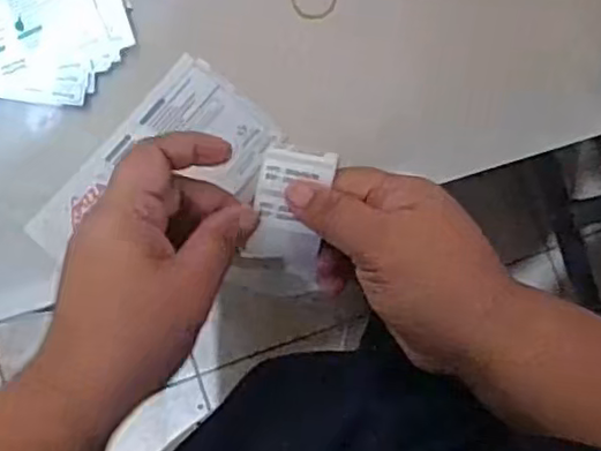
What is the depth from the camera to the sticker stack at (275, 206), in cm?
35.6
